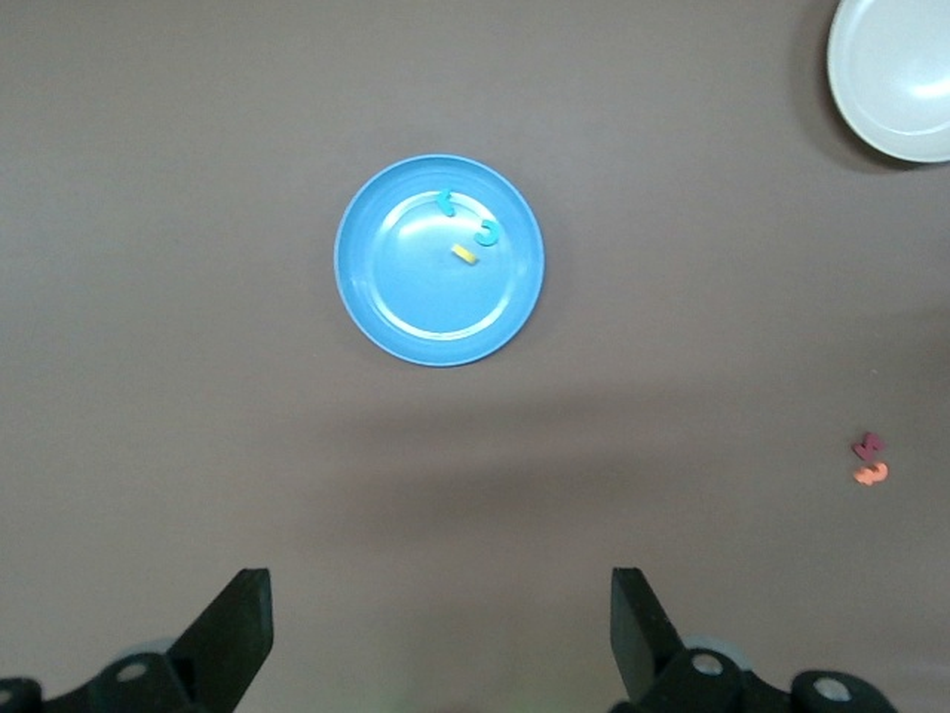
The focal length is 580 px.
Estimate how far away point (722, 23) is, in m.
0.524
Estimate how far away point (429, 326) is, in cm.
57.0
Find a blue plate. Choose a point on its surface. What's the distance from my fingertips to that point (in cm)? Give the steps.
Where the fingertips would meet: pixel (443, 580), depth ≈ 16.4 cm
Blue plate: pixel (440, 248), depth ≈ 55.8 cm
Forward = object depth - fingertip depth = 55.8 - 16.4 = 39.4 cm
Right of the fingertips ≈ -2.8 cm
Down from the fingertips ≈ -17.3 cm
Distance = sqrt(forward^2 + right^2 + down^2) = sqrt(39.4^2 + (-2.8)^2 + (-17.3)^2) = 43.1 cm
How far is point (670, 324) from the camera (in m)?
0.572
